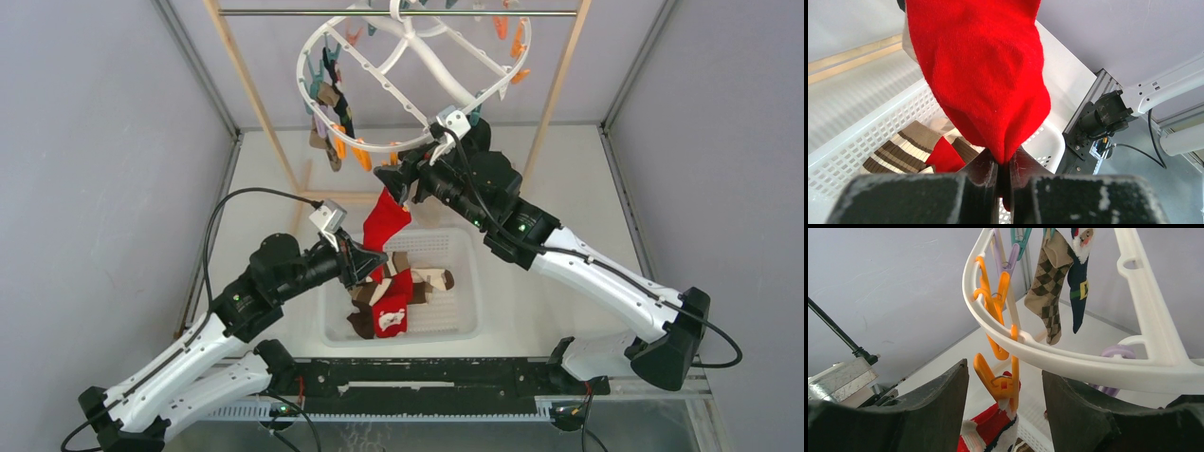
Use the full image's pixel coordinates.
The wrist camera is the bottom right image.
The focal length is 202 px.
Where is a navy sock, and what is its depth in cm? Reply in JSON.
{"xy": [1078, 279], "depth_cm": 35.7}
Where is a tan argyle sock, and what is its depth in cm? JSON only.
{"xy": [1048, 284], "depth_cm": 35.9}
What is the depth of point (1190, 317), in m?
0.504
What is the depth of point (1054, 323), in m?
0.446
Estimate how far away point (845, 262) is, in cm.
49.6
